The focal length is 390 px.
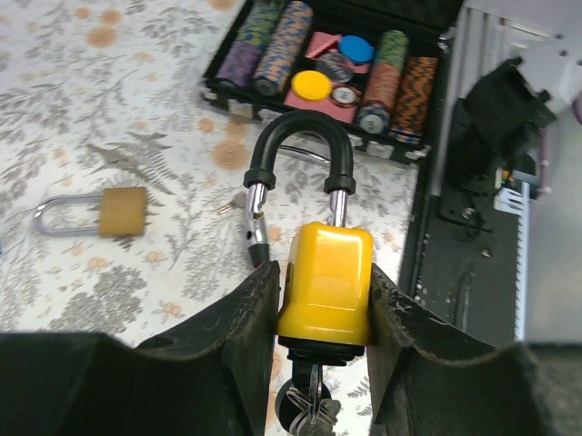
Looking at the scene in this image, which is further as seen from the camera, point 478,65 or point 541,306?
point 478,65

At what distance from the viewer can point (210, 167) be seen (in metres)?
0.490

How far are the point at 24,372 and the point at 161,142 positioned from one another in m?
0.499

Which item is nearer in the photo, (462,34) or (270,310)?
(270,310)

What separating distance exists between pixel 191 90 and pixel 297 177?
0.192 metres

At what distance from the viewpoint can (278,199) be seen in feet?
1.563

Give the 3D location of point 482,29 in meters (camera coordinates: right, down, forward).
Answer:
(0.319, -0.315, 0.623)

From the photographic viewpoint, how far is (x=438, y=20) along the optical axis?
1.818 feet

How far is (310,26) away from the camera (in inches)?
22.46

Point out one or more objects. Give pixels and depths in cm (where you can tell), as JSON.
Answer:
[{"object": "yellow padlock", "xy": [326, 282], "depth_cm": 11.0}, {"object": "ring", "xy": [311, 411]}, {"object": "small brass padlock", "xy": [102, 213], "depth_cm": 44.3}]

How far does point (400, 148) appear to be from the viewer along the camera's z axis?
0.471 metres

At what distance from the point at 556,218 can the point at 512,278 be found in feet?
0.383

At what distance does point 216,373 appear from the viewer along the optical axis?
6.5cm

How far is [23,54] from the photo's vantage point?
54.8 cm

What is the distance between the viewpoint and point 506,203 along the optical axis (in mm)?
484

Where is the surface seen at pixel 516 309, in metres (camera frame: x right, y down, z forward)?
(0.261, 0.106, 0.427)

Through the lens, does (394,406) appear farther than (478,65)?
No

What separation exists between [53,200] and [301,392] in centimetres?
44.2
